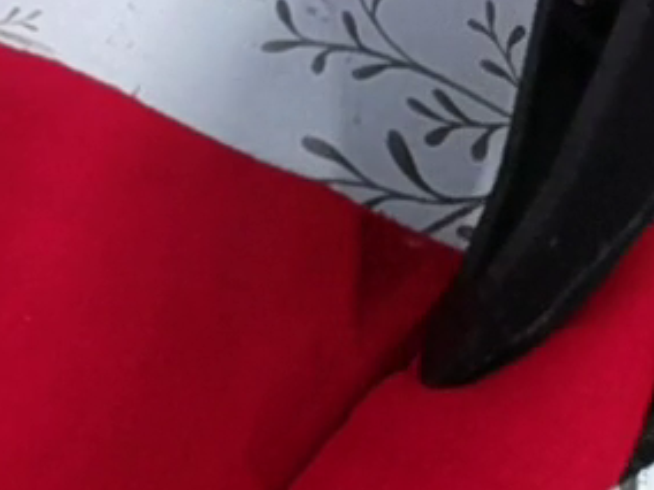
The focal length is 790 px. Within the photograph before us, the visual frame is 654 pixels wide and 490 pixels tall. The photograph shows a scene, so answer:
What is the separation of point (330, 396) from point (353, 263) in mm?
22

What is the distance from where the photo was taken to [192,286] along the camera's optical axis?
111 millimetres

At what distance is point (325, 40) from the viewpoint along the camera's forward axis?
5.54 inches

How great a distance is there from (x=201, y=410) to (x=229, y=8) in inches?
2.84

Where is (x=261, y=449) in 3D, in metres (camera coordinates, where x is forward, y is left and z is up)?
(0.104, 0.009, -0.028)

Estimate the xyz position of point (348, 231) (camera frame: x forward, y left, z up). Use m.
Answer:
(0.123, -0.003, 0.002)

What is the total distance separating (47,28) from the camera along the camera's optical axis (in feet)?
0.402

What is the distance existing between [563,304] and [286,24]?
0.077 metres

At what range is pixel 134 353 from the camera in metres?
0.103

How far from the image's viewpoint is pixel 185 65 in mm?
129

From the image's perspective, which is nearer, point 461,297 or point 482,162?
point 461,297

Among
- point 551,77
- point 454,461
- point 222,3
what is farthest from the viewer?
point 222,3

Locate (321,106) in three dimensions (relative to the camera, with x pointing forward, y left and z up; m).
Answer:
(0.135, 0.001, 0.024)

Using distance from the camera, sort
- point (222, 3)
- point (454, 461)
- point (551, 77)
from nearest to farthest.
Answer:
point (454, 461) < point (551, 77) < point (222, 3)

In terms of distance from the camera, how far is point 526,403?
0.287ft

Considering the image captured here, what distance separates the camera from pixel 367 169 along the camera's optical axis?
13.3 cm

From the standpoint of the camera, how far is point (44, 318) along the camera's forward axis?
0.327 feet

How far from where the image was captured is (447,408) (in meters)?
0.090

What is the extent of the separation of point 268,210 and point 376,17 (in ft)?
0.167

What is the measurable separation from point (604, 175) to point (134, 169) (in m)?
0.066

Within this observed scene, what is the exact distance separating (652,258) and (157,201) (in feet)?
0.229

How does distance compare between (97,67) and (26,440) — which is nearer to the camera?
(26,440)
